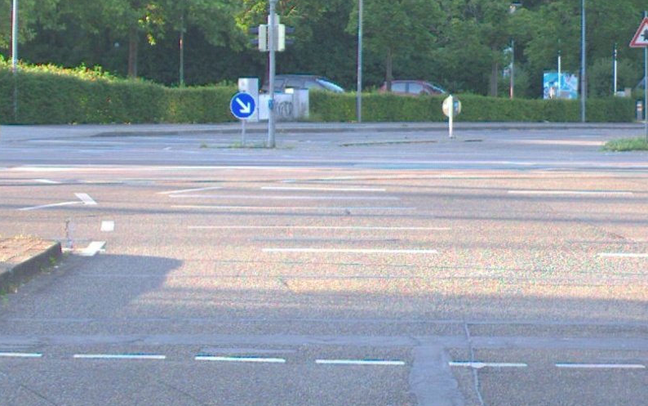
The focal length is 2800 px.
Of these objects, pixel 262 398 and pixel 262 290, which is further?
pixel 262 290

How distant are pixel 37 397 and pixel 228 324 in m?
4.00

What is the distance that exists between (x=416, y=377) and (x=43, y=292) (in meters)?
5.80

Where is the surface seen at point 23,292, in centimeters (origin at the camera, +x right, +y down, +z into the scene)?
(-214, 63, 2005)

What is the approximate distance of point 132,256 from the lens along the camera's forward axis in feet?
79.2

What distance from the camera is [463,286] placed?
71.4 feet

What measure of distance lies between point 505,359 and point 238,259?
8.10m

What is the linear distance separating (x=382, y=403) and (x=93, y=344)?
3029 mm

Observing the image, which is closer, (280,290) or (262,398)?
(262,398)

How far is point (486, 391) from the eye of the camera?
14919mm

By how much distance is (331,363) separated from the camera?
16.2 metres

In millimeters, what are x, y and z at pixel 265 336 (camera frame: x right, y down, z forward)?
(-359, 815, 17321)

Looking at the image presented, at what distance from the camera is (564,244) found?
26.4 meters

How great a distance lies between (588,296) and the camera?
2102cm

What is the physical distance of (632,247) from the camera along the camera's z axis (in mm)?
26070

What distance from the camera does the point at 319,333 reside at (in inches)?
692

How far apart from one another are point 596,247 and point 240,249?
3382 mm

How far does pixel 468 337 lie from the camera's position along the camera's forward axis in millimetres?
17613

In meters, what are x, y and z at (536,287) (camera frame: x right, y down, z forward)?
(1.67, 0.66, 21.95)

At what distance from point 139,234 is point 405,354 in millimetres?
10945
